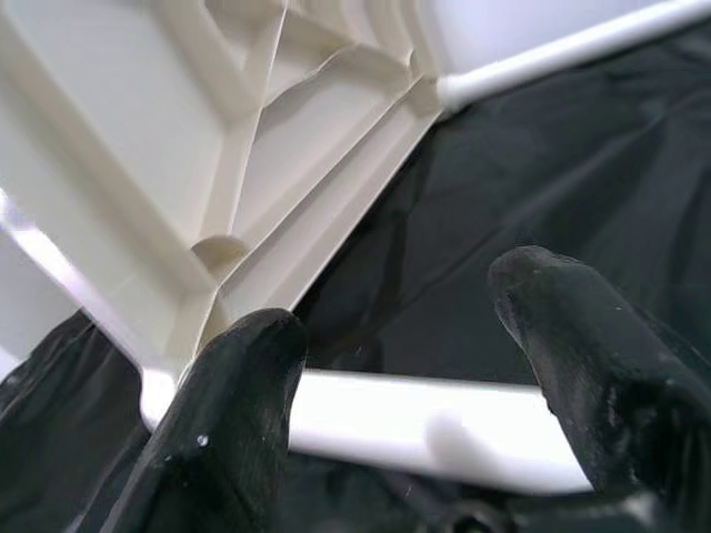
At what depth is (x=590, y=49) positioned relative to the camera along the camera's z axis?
52.4cm

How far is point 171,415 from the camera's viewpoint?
63mm

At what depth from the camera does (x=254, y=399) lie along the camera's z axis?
0.237ft

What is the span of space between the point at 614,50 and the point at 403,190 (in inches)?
13.13

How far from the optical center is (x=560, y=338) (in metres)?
0.071

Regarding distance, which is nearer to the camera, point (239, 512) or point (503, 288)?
point (239, 512)

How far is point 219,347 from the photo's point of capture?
2.99 inches

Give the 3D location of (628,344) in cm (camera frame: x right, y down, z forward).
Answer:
(3.8, 1.2, 6.2)

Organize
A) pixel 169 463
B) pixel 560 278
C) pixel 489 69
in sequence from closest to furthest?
pixel 169 463 → pixel 560 278 → pixel 489 69

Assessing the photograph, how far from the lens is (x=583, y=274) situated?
0.080 m

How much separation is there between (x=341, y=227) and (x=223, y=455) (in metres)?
0.312

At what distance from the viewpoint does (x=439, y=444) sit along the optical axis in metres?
0.173

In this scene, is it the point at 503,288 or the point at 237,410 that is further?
the point at 503,288

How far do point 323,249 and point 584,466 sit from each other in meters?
0.293

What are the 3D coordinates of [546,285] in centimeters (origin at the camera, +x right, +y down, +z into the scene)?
(3.4, 0.4, 8.0)

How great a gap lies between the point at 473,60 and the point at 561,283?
514mm

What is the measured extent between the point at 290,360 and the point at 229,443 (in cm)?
2.7

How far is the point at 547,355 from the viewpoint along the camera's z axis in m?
0.075

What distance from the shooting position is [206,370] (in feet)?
0.228

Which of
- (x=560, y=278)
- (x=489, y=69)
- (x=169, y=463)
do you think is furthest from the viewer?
(x=489, y=69)

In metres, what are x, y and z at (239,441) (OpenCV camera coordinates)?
(-0.017, 0.027, 0.066)
